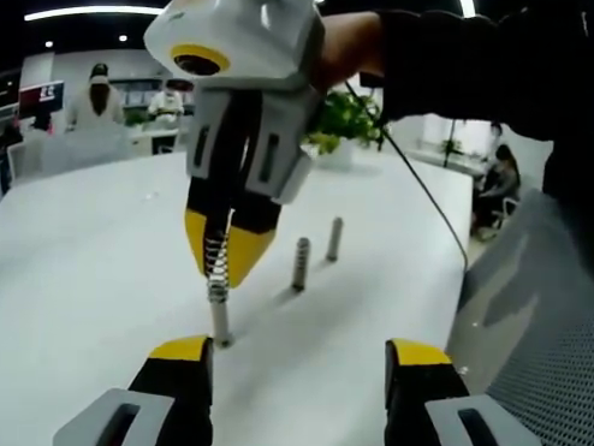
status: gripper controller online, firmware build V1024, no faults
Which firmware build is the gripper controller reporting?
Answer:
It's reporting build V1024.
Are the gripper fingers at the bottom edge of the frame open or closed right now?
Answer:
They're open, with a wide gap between them.
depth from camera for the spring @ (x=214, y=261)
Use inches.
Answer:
6.4
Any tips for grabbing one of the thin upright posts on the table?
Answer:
Come in slowly with the fingers centred on the post and close gently so it doesn't tip over.
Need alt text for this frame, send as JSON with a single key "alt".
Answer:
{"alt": "Wrist-camera view of a white table in an office, with a hand-held yellow-tipped gripper holding a coiled spring over a small post."}
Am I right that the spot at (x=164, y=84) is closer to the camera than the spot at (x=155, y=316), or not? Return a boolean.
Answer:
False
